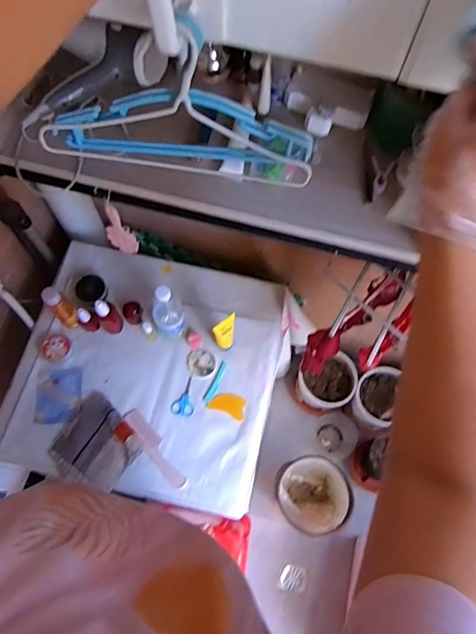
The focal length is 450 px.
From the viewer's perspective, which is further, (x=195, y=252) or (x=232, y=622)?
(x=195, y=252)

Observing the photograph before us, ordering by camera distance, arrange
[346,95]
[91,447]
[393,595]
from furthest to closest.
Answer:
1. [91,447]
2. [346,95]
3. [393,595]

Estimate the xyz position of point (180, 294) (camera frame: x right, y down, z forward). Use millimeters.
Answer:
(-146, -58, 1139)

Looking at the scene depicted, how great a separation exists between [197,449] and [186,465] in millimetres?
42

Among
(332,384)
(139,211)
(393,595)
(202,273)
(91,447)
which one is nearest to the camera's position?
(393,595)

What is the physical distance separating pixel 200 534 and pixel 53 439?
808 mm

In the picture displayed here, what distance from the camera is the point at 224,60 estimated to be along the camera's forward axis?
2.414 ft

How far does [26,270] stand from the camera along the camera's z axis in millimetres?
1171

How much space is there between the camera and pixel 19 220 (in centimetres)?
105.7

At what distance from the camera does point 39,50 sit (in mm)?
196

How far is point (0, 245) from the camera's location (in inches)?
41.65

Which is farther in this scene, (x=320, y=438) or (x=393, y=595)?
(x=320, y=438)

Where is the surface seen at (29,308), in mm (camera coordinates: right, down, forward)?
(-552, -22, 1192)

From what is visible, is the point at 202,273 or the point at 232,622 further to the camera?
the point at 202,273

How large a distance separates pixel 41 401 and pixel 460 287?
0.988 m

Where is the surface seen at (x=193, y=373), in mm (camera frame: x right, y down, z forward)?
(-107, 135, 1077)

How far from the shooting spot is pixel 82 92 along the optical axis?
710 mm

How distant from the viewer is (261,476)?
1.898 metres

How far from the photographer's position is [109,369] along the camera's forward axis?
108.1cm

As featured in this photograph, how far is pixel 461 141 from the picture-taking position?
11.53 inches

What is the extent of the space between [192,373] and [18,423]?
40.9 centimetres

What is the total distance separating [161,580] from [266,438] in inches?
64.71

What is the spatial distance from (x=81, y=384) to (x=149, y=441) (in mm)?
210
